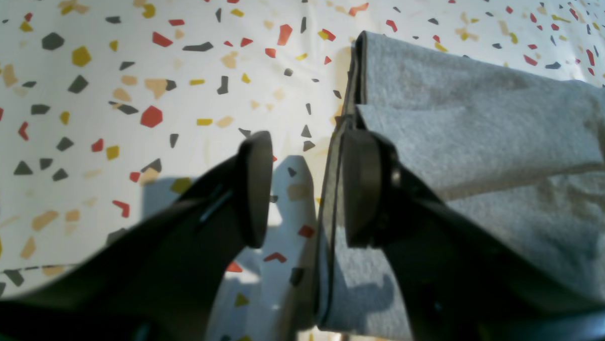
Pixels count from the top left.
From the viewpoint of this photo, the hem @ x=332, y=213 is 15 centimetres away.
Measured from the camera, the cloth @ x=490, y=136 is 17 centimetres away.
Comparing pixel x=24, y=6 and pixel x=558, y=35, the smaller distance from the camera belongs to pixel x=24, y=6.
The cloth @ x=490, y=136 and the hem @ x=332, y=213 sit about 12 centimetres from each other.
